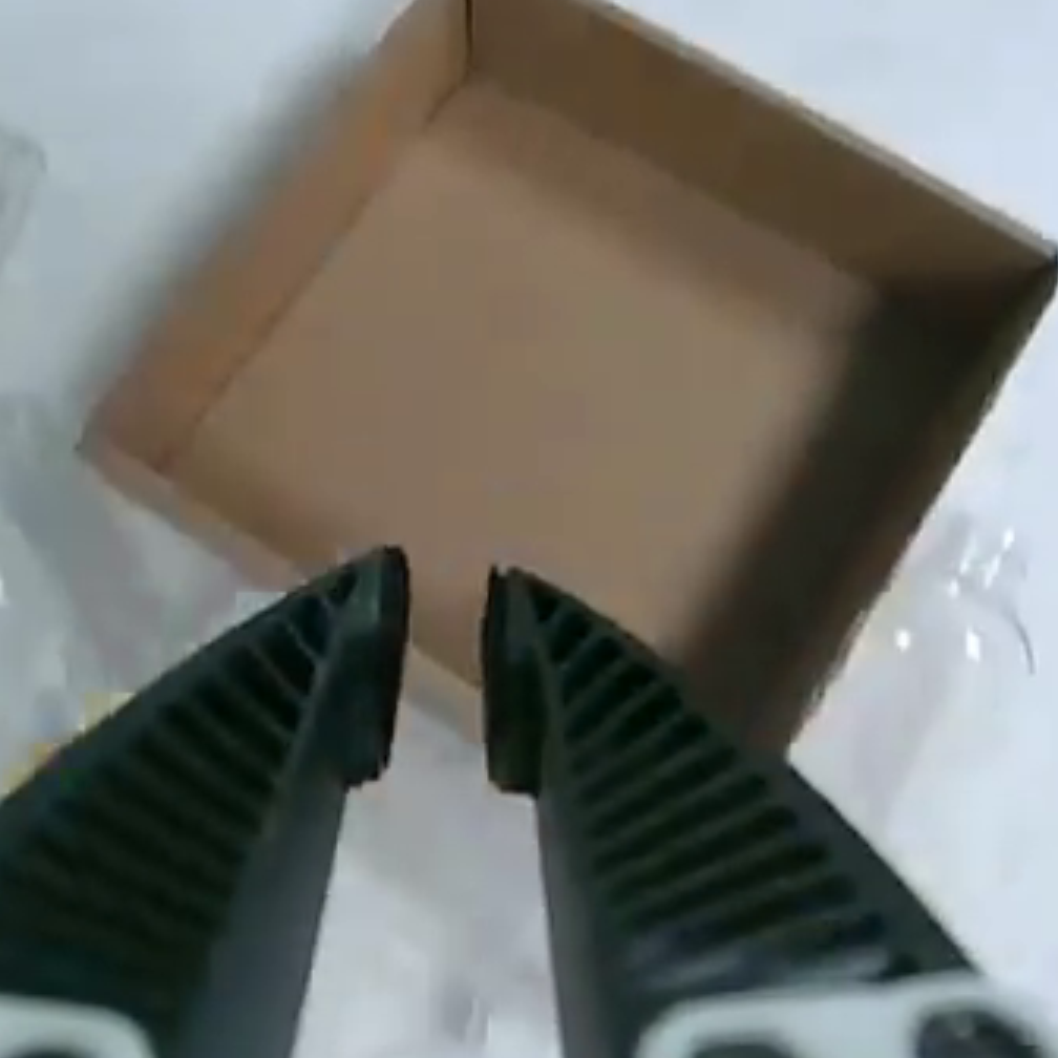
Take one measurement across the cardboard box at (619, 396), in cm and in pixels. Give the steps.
True size ≈ 16.9 cm
Endpoints: (275, 190), (893, 561)
Size in the image = √((893 − 275)² + (561 − 190)²) = 721 px
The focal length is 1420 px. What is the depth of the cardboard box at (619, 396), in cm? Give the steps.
Distance from the camera = focal length × true size / size in the image = 1420 × 16.9 / 721 = 33.3 cm
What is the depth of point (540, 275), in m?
0.368
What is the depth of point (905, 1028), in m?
0.077
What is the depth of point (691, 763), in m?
0.103
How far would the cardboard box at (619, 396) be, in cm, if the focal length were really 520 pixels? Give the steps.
Distance from the camera = focal length × true size / size in the image = 520 × 16.9 / 721 = 12.2 cm
